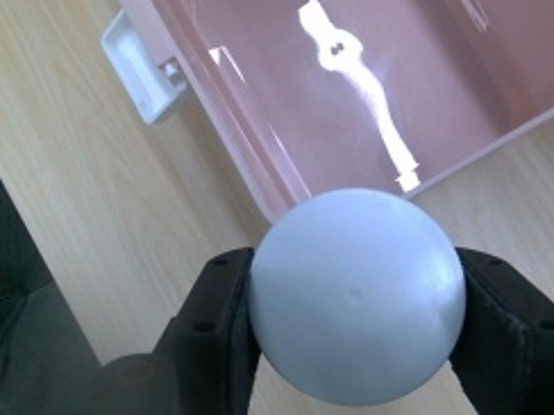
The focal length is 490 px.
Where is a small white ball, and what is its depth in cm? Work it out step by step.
Pixel: (357, 282)
Edge pixels: (248, 297), (464, 297)
Apparent size = 464 - 248 = 216 px
Physical size: about 4.0 cm
Distance = focal length * physical size / apparent size = 490 * 4.0 / 216 = 9.1 cm
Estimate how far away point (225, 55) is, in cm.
31.4
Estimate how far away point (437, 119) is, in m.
0.304
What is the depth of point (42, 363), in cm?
39.5
